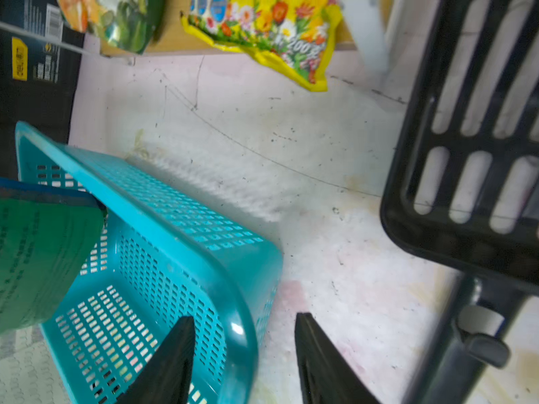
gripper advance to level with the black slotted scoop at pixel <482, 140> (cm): 4.9
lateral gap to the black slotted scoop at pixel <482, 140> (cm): 11.6 right
